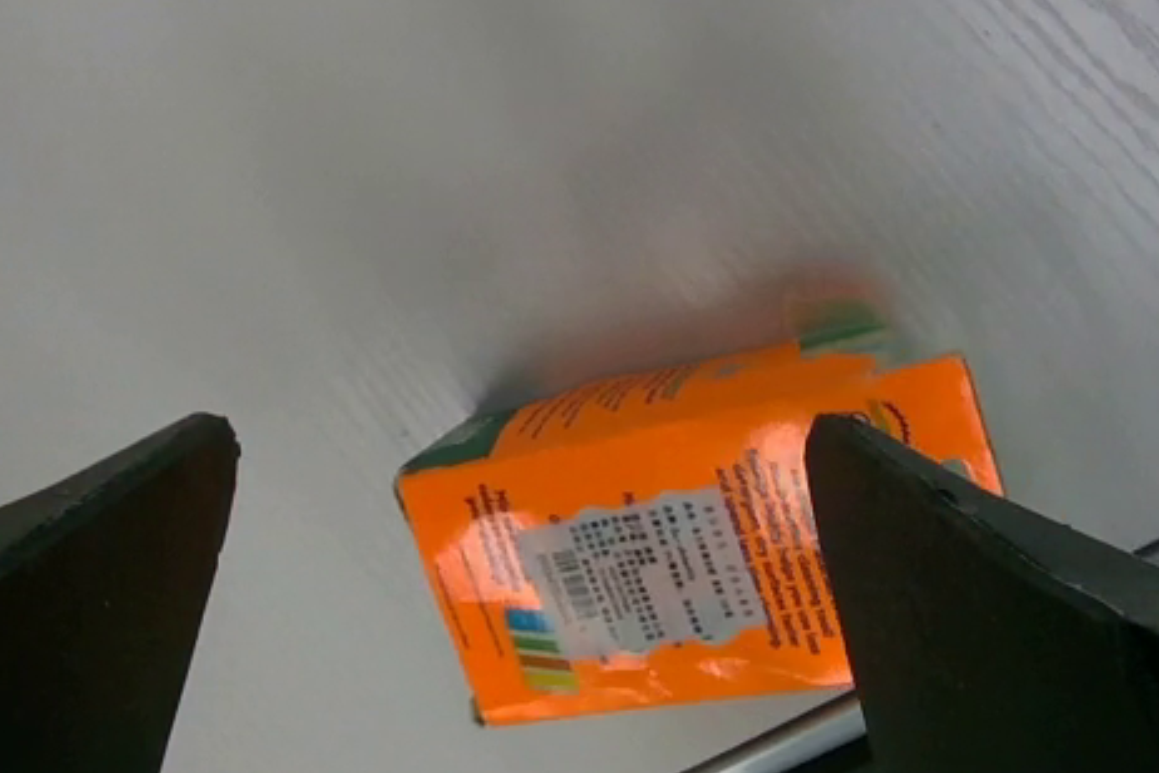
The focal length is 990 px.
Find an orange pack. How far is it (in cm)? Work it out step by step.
Location: (615, 528)
Edge pixels: (676, 366), (737, 694)
Size in pixels = √((737 - 676)² + (694 - 366)²) = 334 px
Real size ≈ 7.5 cm
Depth = focal length × real size / size in pixels = 990 × 7.5 / 334 = 22.2 cm
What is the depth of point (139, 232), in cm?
29.5
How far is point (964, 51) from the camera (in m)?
0.215
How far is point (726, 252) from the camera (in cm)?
24.3
